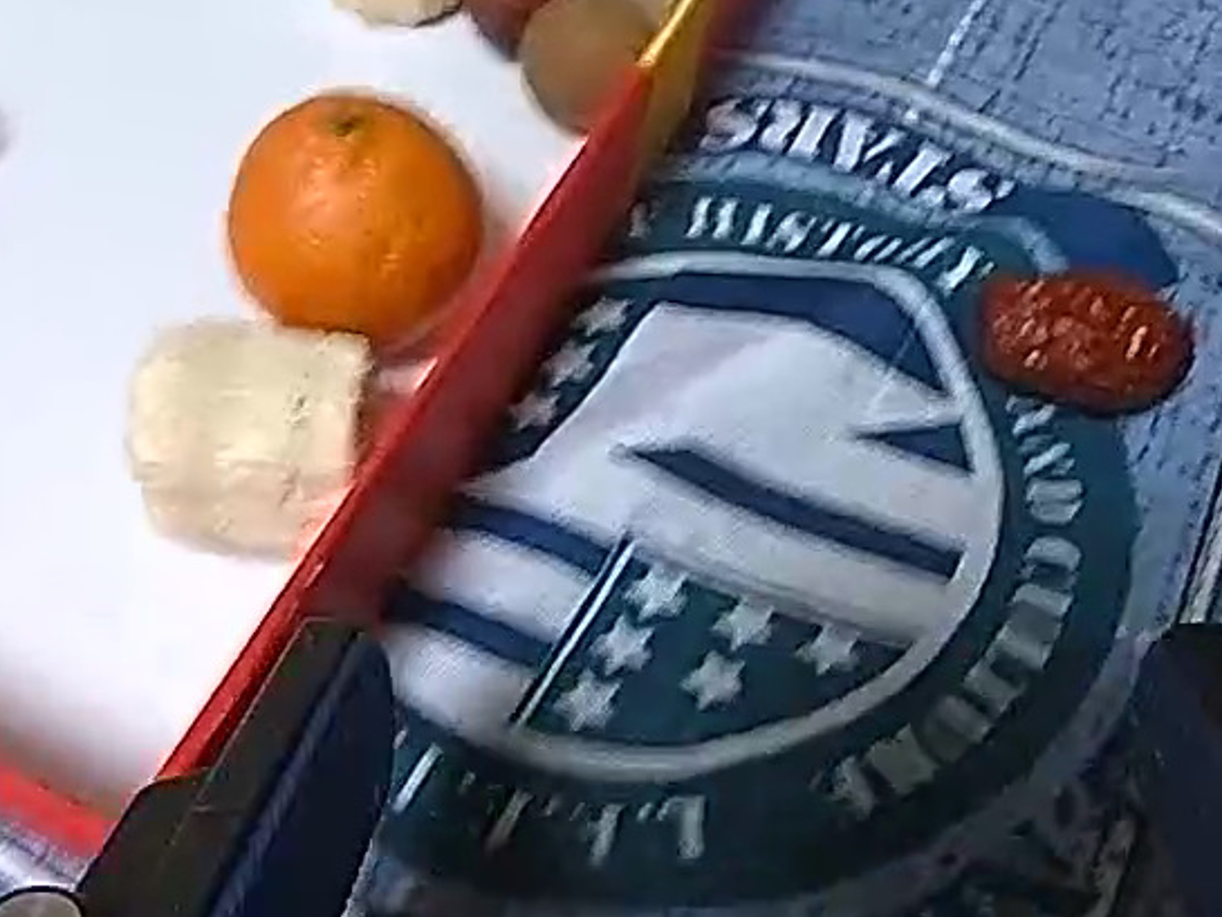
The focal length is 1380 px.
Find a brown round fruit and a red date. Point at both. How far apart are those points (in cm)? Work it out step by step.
Brown round fruit: at (575, 54), depth ≈ 20.5 cm
Red date: at (1072, 337), depth ≈ 18.2 cm
Offset in the image plane ≈ 8.1 cm
Depth offset = 20.5 - 18.2 = 2.3 cm
Straight-line distance = √(offset in the image plane² + depth offset²) = √(8.1² + 2.3²) = 8.4 cm
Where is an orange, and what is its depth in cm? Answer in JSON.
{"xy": [350, 227], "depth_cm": 16.4}
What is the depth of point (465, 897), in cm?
13.7
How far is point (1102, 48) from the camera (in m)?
0.243
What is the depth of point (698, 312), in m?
0.194
